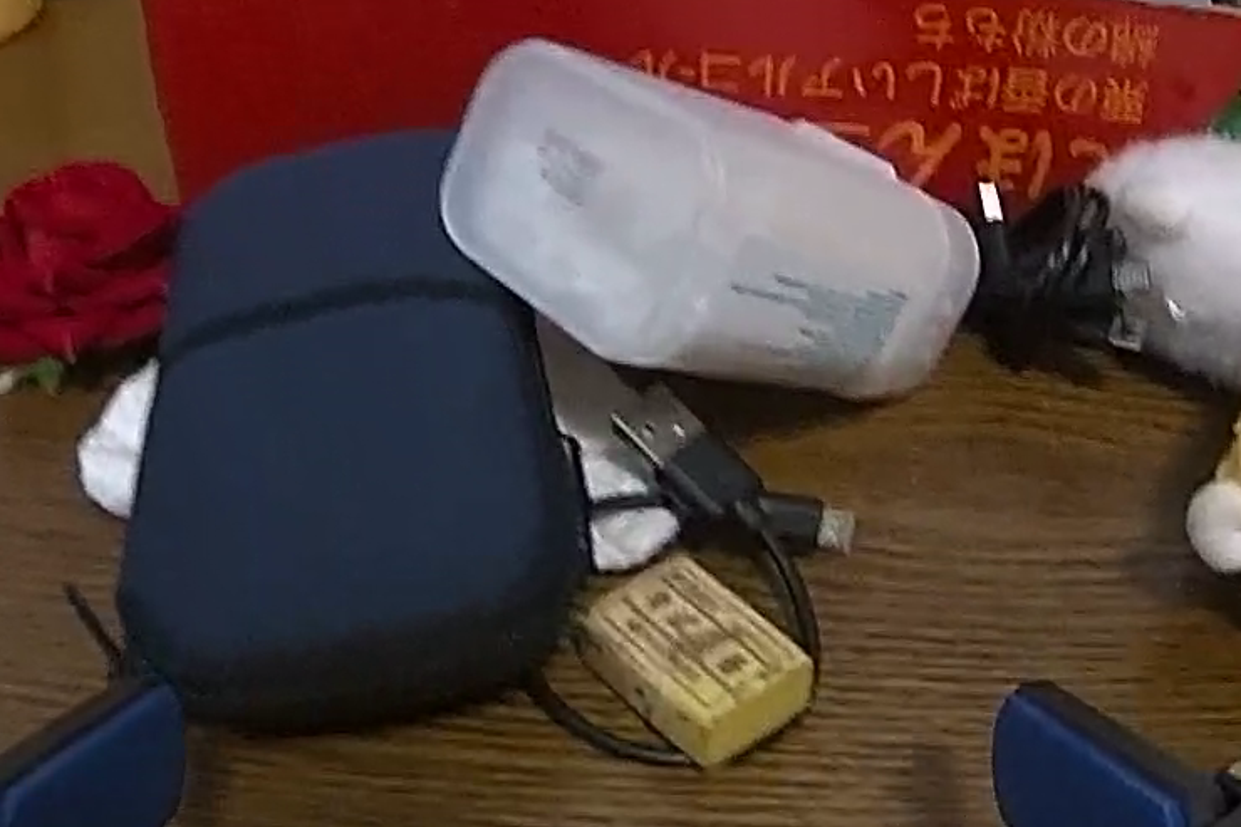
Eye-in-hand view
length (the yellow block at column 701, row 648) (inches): 1.4
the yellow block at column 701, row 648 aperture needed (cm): 2.4
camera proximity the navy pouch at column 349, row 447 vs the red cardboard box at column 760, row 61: navy pouch
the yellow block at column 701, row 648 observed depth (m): 0.184
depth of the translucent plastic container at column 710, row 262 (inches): 7.7
